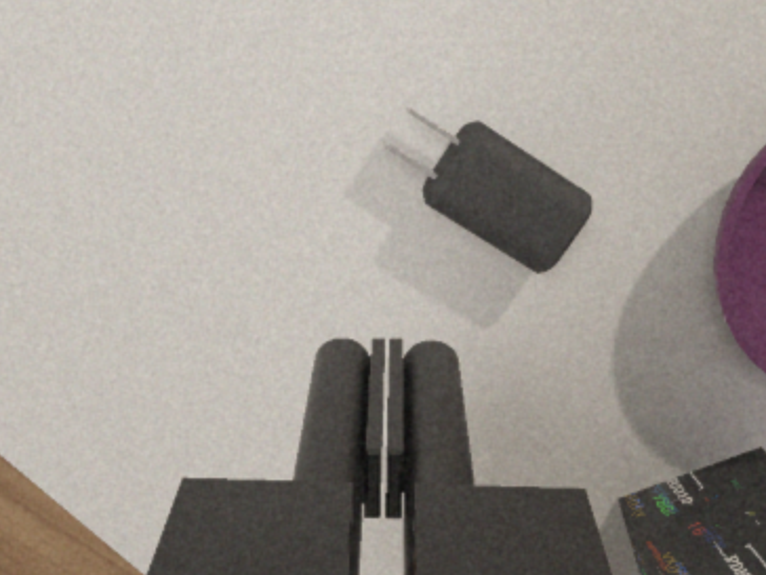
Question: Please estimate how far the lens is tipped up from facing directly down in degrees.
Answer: around 21 degrees

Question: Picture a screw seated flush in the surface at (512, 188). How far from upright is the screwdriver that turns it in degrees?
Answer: around 0 degrees

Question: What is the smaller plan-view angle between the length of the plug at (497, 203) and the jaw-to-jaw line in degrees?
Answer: around 32 degrees

